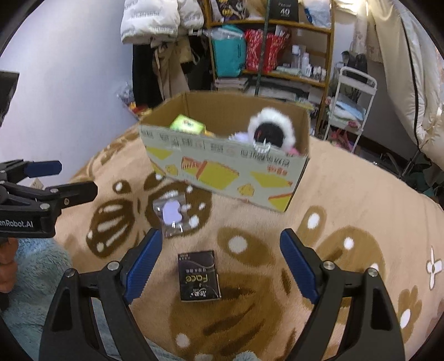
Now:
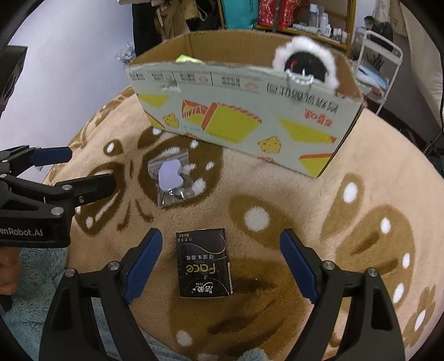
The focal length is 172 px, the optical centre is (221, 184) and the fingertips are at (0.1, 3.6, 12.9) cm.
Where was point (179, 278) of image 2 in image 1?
[180, 286]
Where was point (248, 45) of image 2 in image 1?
[231, 106]
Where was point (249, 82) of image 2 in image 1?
[229, 149]
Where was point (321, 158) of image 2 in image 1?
[283, 198]
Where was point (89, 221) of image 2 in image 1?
[100, 246]
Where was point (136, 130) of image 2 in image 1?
[141, 174]
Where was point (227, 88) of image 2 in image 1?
[214, 152]
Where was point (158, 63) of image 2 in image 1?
[165, 128]
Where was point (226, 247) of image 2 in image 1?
[215, 263]
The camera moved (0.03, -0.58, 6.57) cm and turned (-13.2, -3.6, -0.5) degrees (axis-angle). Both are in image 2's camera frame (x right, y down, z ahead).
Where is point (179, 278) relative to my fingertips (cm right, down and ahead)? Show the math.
In image 1: (180, 286)
Lens distortion: too large to triangulate
Estimated depth ≈ 13.3 cm
Right of the camera ≈ -3.7 cm
Down from the camera ≈ 8.4 cm
Offset = (right, down, depth) − fingertips = (-3.7, 8.4, 13.3) − (0.1, 3.6, 12.9) = (-3.8, 4.8, 0.4) cm
Is that point where the fingertips would close? no
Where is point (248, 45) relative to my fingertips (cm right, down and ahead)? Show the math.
In image 1: (231, 106)
Lens distortion: too large to triangulate
Estimated depth ≈ 18.7 cm
Right of the camera ≈ 4.0 cm
Down from the camera ≈ -20.2 cm
Offset = (right, down, depth) − fingertips = (4.0, -20.2, 18.7) − (0.1, 3.6, 12.9) = (3.9, -23.8, 5.8) cm
Is that point where the fingertips would close? no
